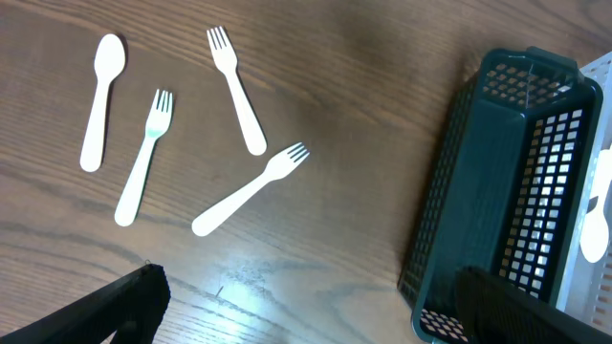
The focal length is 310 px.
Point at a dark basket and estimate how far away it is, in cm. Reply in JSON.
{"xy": [504, 201], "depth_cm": 38.1}
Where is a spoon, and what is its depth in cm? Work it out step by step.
Position in the image: (109, 63)
Edge pixels: (93, 170), (113, 34)
Size in the image = √((113 - 93)² + (170 - 34)²) = 137 px
Real size ≈ 16.4 cm
Depth = focal length × real size / size in the image = 310 × 16.4 / 137 = 37.1 cm
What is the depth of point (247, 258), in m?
0.359
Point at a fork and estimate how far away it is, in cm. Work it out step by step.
Position in the image: (283, 162)
Edge pixels: (195, 233), (304, 146)
Size in the image = √((304 - 195)² + (233 - 146)²) = 139 px
Real size ≈ 16.2 cm
Depth = focal length × real size / size in the image = 310 × 16.2 / 139 = 36.1 cm
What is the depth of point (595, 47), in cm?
40.8
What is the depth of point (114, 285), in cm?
7.6
